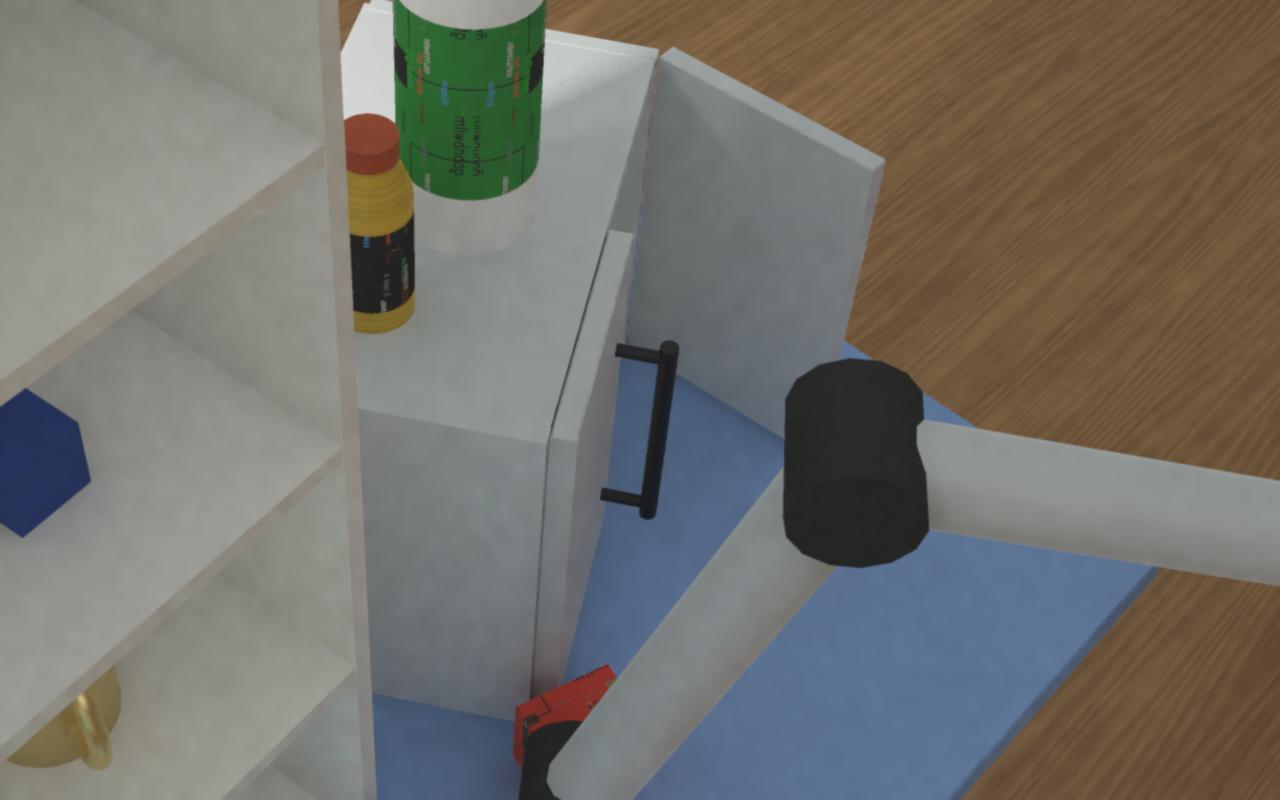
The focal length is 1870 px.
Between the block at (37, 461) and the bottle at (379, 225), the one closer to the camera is the block.
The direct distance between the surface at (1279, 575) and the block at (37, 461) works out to 50.5 cm.
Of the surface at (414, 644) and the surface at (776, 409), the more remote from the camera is the surface at (776, 409).
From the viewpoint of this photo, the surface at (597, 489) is 111.4 cm away.
